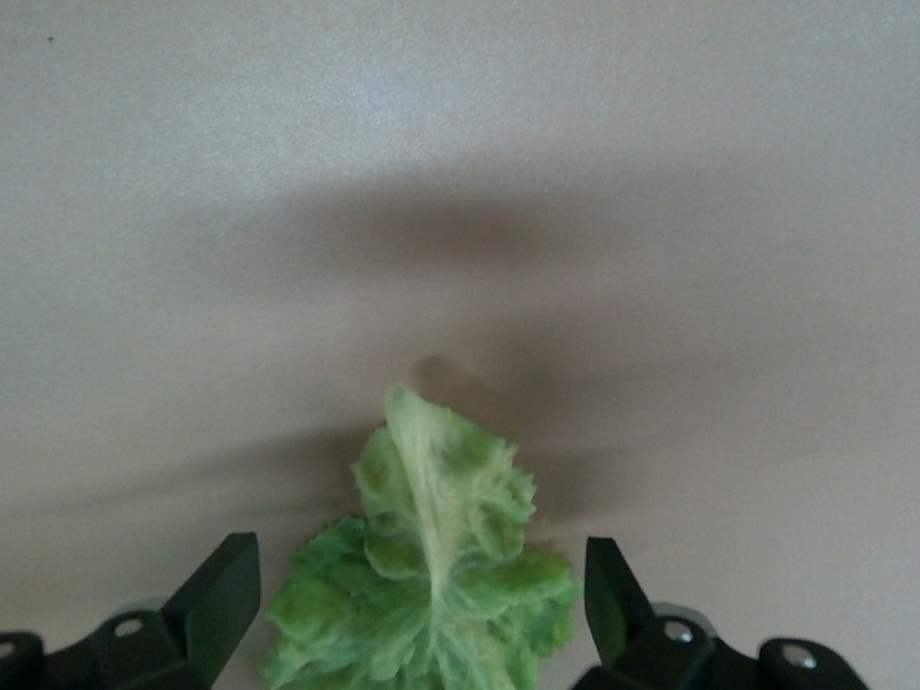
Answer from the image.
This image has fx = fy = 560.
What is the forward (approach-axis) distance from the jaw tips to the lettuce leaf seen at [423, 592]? 34 millimeters
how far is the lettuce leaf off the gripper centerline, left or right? left by 3 millimeters
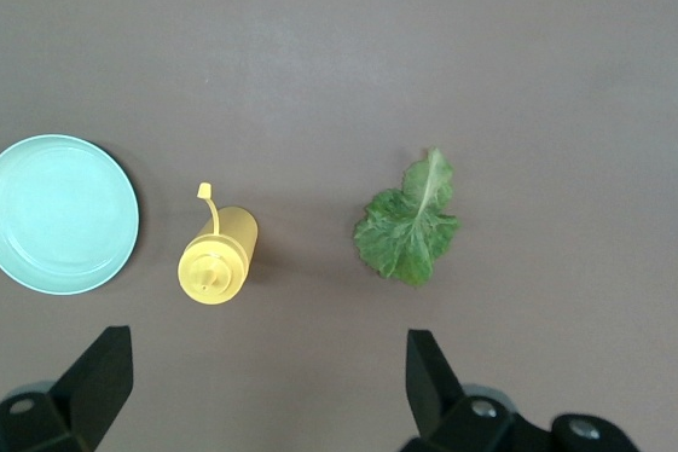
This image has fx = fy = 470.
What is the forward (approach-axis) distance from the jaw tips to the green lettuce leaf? 404 millimeters
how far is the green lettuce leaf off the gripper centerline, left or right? right by 137 millimeters
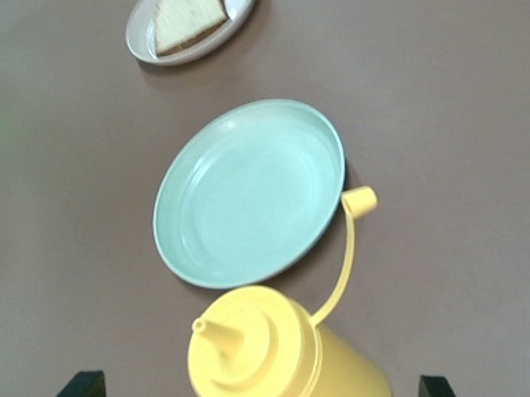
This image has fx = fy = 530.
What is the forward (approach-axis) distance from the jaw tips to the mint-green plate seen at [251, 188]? 353 millimeters
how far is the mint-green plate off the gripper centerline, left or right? left by 35 millimeters
